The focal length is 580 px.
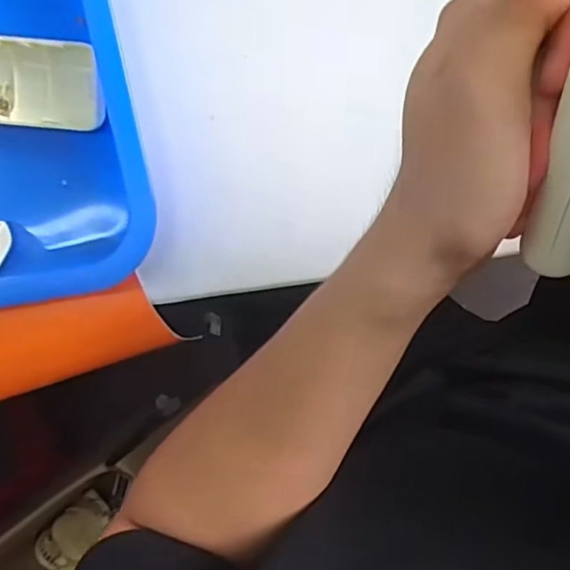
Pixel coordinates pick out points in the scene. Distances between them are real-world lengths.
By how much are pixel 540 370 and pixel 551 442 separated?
9.4 centimetres

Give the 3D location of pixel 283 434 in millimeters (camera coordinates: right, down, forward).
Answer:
(2, 73, 283)

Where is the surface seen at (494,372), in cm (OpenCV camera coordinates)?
(17.5, 7.2, 44.9)

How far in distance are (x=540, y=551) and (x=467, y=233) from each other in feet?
0.681

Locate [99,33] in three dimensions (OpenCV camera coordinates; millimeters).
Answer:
(-89, -128, 331)

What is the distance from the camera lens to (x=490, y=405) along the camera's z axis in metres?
0.409

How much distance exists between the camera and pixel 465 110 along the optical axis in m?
0.177

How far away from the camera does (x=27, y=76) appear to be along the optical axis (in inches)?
14.72

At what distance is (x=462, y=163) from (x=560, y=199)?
3.8cm

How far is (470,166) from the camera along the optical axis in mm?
181

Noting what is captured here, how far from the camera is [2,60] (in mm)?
373

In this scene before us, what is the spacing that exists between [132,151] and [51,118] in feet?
0.210

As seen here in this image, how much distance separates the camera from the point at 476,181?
7.17 inches

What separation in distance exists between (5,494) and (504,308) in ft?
3.080

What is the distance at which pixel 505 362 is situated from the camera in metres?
0.458

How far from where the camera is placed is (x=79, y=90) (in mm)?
361

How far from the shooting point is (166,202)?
1.224ft
